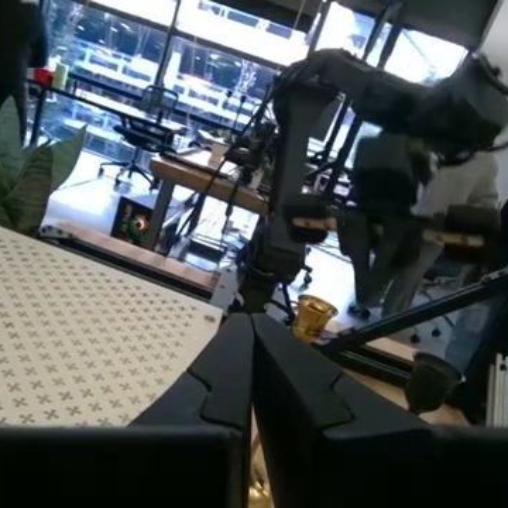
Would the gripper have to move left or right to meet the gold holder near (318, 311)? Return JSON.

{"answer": "right"}

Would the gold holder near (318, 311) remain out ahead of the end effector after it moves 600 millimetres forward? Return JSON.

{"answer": false}

